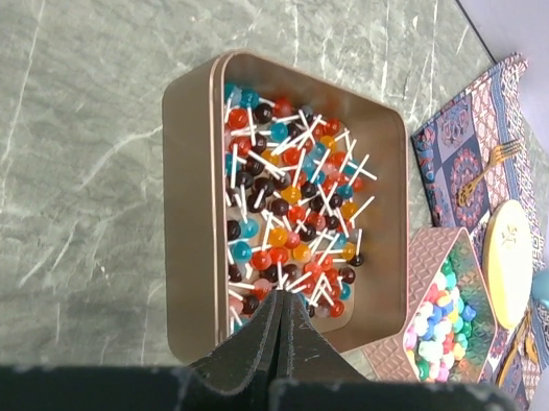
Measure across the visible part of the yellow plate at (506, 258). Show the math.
True size ~ 20.1 cm
Edge pixels: (507, 201), (507, 328)
Size in pixels = 328 - 201 = 127 px
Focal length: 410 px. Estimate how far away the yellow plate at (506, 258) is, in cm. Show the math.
Depth = focal length * true size / size in pixels = 410 * 20.1 / 127 = 64.9 cm
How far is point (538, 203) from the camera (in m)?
0.815
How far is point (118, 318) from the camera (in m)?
0.229
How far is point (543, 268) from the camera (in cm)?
80.1
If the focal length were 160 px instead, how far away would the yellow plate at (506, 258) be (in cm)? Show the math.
Depth = focal length * true size / size in pixels = 160 * 20.1 / 127 = 25.3 cm
